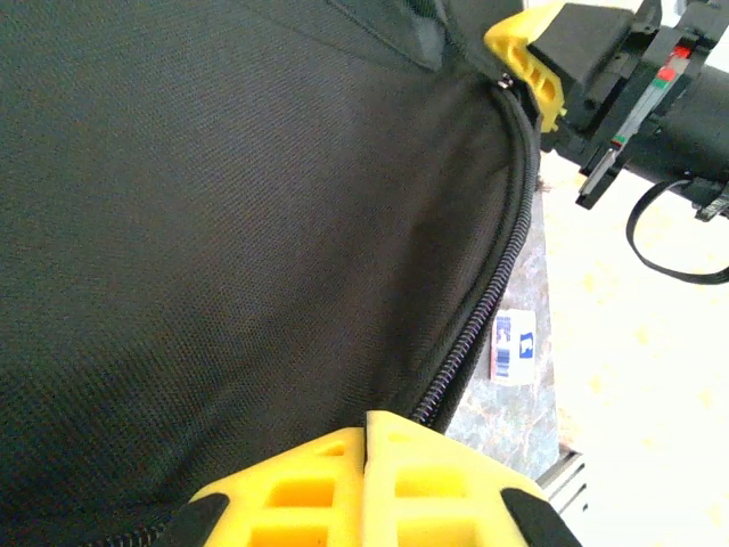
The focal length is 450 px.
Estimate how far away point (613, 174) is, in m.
0.236
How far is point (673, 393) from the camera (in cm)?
54.9
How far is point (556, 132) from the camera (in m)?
0.235
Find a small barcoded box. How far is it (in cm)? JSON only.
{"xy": [513, 336], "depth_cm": 45.5}
